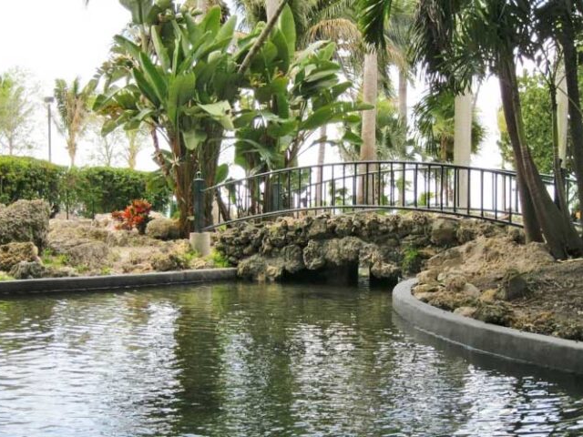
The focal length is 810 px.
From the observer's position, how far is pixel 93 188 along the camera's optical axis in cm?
2733

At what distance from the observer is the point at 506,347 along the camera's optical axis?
698 centimetres

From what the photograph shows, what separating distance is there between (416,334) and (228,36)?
483 inches

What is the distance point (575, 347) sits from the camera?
6.28m

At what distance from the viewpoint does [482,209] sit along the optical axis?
1373cm

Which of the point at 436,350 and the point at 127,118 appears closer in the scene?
the point at 436,350

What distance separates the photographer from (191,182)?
19.1 m

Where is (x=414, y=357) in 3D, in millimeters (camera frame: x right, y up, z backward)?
(1081, -1225, -7148)

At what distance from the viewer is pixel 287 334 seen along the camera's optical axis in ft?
27.8

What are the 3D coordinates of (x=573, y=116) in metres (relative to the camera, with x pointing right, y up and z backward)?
(3.52, 1.28, -10.08)

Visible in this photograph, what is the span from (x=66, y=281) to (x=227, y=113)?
7253 millimetres

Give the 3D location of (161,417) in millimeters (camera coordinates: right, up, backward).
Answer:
(-803, -1232, -5049)

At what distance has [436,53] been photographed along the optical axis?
40.8 ft

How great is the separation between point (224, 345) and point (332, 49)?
1442 centimetres

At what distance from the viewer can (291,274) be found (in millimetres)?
16410

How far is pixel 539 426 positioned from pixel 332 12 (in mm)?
27011

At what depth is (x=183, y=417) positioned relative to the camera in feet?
16.6

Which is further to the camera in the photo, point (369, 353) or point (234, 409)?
point (369, 353)

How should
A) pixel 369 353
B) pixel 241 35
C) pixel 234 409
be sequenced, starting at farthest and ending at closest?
1. pixel 241 35
2. pixel 369 353
3. pixel 234 409

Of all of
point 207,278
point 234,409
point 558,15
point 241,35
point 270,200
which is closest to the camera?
point 234,409

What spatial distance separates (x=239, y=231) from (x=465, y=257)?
19.9ft

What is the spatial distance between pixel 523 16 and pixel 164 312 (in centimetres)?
552

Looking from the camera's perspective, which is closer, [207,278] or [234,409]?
[234,409]
